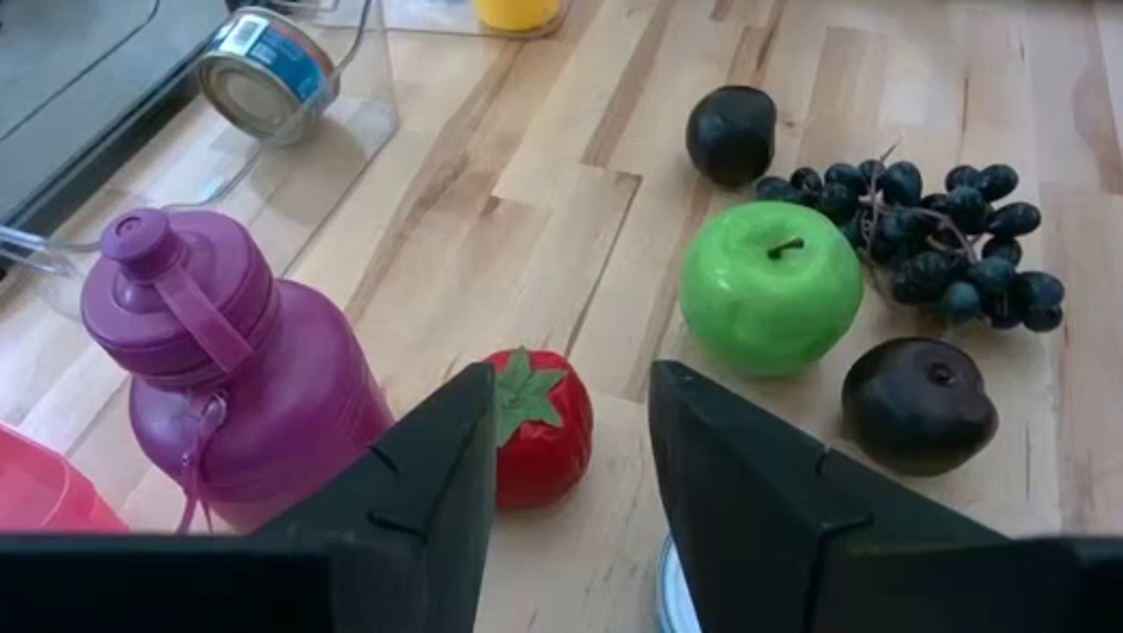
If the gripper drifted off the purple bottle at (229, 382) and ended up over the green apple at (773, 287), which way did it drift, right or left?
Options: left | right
right
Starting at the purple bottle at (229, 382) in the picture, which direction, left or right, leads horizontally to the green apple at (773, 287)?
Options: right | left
right
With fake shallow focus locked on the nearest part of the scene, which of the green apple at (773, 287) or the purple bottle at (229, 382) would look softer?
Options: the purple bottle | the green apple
the green apple
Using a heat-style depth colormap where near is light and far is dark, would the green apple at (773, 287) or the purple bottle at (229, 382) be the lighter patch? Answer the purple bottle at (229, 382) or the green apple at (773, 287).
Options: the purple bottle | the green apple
the purple bottle
